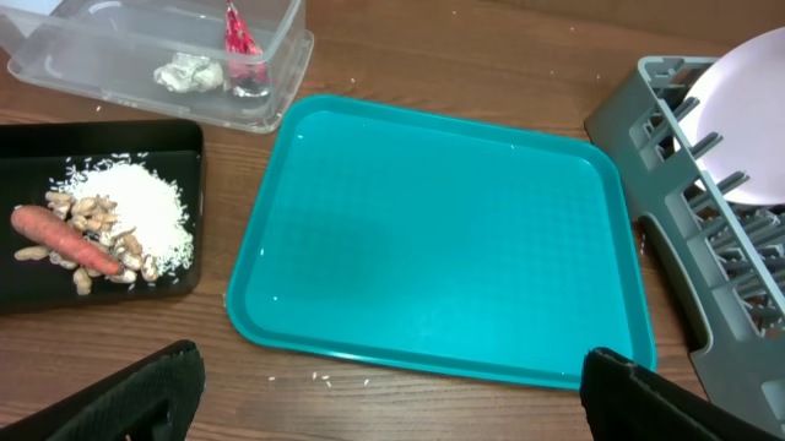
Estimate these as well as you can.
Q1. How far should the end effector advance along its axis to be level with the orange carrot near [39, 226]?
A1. 232 mm

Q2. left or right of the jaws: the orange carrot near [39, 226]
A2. Left

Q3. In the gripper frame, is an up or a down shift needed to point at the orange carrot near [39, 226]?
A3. Down

